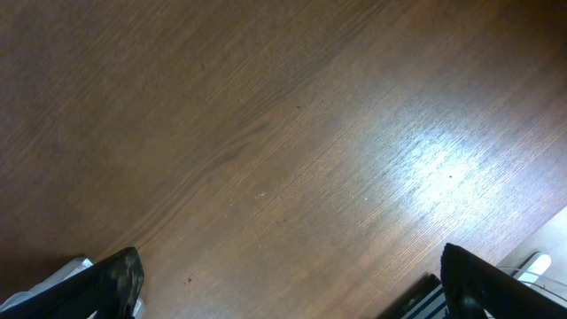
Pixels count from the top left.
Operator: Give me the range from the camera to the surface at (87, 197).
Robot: 35.2 cm
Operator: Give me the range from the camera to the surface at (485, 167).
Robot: 38.3 cm
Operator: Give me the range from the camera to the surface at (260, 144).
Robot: 35.5 cm
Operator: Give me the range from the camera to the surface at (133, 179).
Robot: 35.2 cm
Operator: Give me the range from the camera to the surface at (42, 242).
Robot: 35.8 cm
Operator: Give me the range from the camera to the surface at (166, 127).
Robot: 34.3 cm
